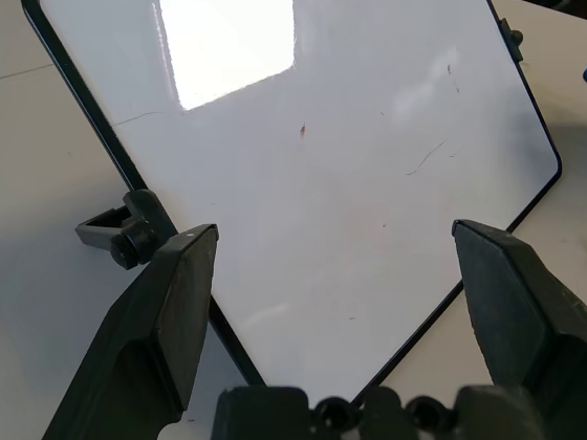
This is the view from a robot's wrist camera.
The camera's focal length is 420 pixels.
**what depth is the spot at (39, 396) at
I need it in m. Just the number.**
0.124

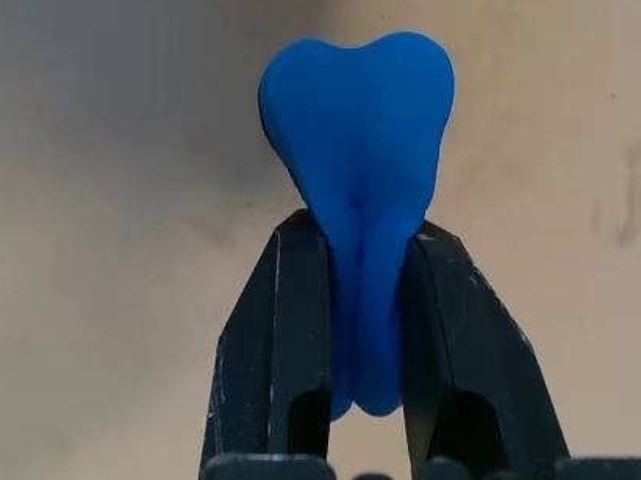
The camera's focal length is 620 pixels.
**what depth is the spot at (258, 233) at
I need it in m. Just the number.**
0.162

